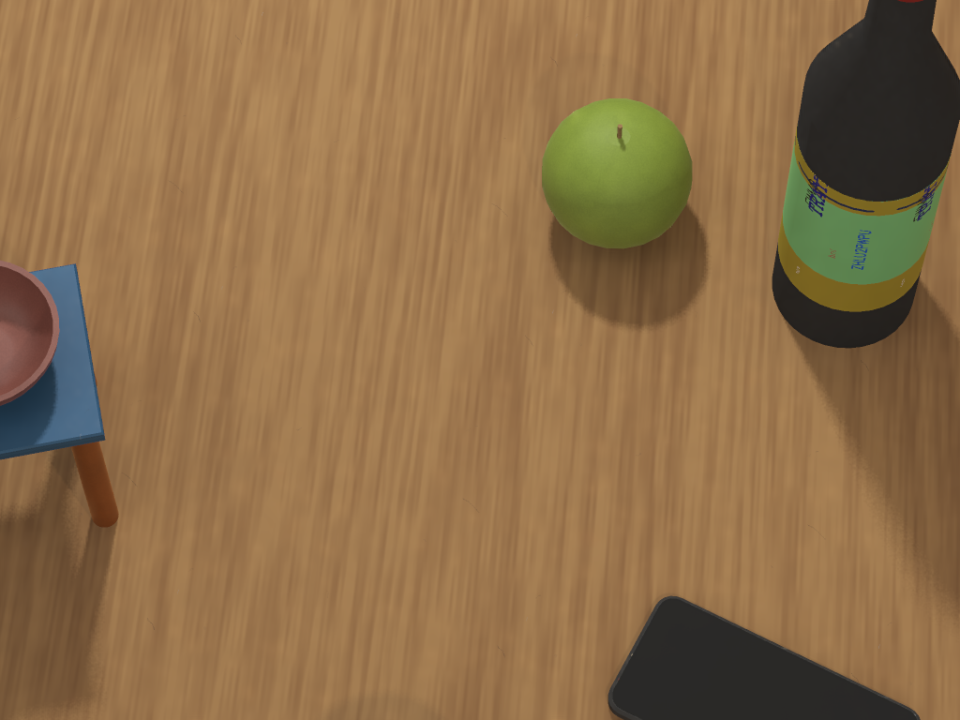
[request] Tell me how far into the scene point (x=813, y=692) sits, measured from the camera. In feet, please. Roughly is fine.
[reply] Approx. 5 feet.
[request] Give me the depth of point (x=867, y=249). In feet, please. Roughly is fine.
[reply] Approx. 5 feet.
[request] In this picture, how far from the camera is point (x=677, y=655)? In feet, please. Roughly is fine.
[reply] Approx. 5 feet.
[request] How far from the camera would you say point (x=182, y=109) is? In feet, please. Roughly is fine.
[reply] Approx. 5 feet.
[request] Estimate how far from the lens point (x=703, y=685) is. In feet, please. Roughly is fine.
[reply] Approx. 5 feet.
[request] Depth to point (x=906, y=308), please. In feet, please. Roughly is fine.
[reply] Approx. 5 feet.
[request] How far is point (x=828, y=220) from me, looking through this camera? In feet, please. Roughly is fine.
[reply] Approx. 5 feet.
